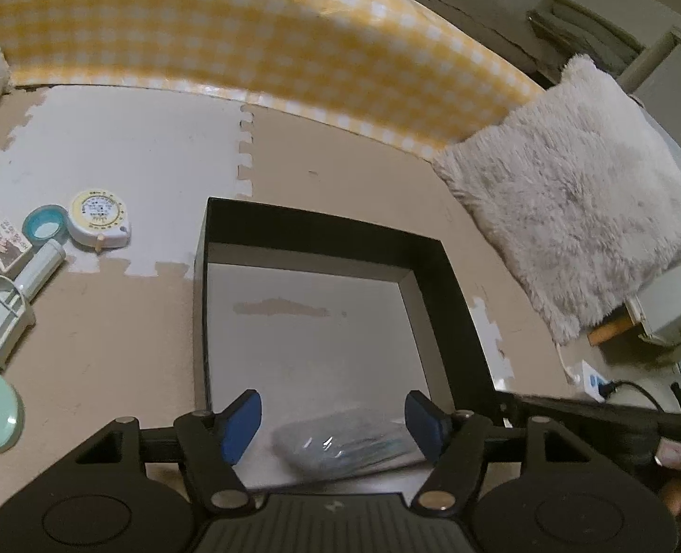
In the real scene, the black open box at pixel x=442, y=274 and the spot at x=242, y=174 are separated by 8.8 in, point to point.
A straight line from the white tube at pixel x=43, y=267 to the fluffy cushion at pixel x=583, y=218 would be 23.3 in long.
The distance separating the yellow checked barrier at pixel x=264, y=53 and the spot at x=269, y=429 is roughly 16.5 in.
Between the black open box at pixel x=442, y=274 and the fluffy cushion at pixel x=583, y=218, the lens is nearest to the black open box.
The 3D distance between the round tape measure at pixel x=99, y=218 and the spot at x=579, y=417 comes to 12.9 in.
Going straight from the spot at x=109, y=181 to the spot at x=570, y=78 covers 25.9 in.
